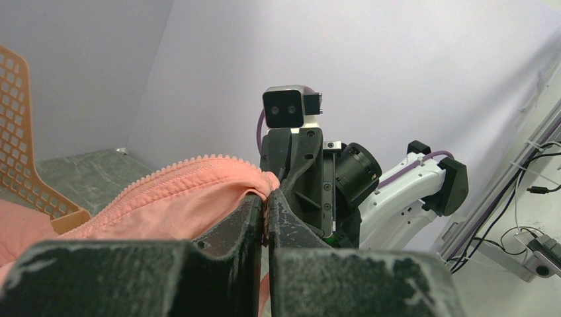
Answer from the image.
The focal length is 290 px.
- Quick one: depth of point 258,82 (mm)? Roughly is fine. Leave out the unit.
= 815
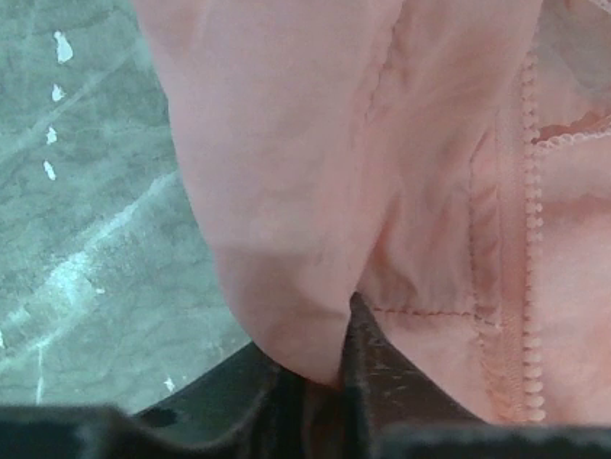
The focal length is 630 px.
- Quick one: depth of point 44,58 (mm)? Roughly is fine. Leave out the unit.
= 148
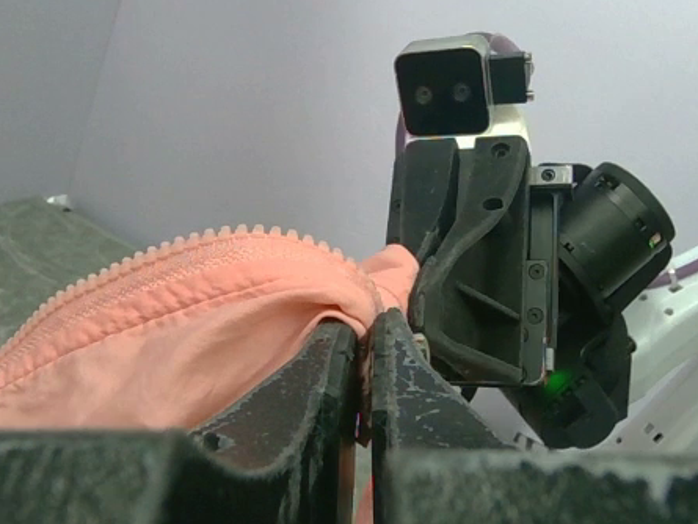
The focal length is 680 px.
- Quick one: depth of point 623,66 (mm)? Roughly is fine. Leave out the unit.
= 721
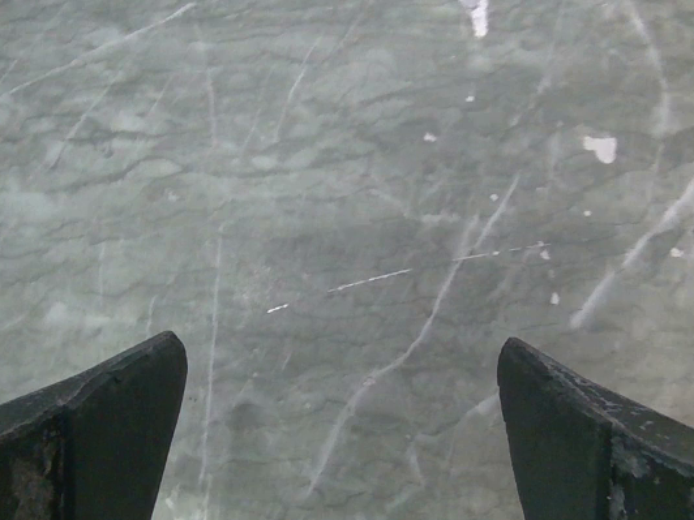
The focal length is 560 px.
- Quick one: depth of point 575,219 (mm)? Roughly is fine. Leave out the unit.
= 198
